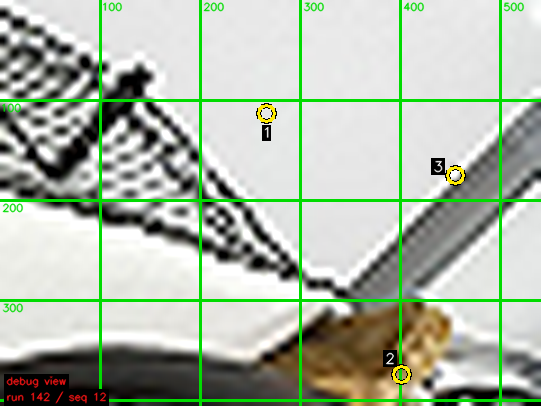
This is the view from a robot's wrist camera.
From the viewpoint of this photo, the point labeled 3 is 162.3 cm away.
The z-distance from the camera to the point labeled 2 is 51.0 cm.
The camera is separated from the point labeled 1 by 105.4 cm.
